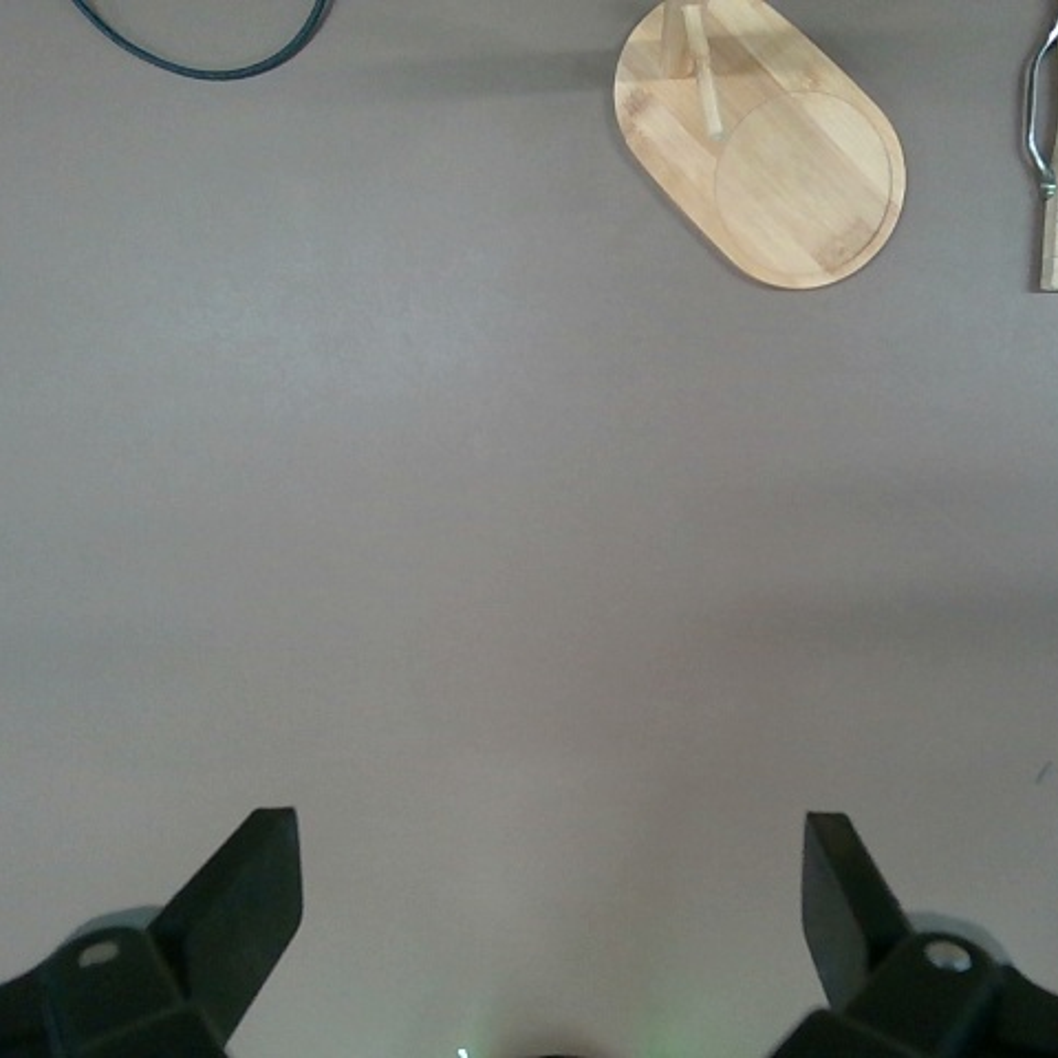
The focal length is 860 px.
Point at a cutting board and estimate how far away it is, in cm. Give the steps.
Pixel: (796, 192)
Edges: (684, 211), (832, 63)
Size in the image = sqrt((832 - 684)**2 + (211 - 63)**2) = 209 px
Real size ~ 13.6 cm
Depth = focal length * real size / size in the image = 860 * 13.6 / 209 = 56.0 cm
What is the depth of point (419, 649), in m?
0.645
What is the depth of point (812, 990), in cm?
68.3
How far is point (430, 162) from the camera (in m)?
0.589
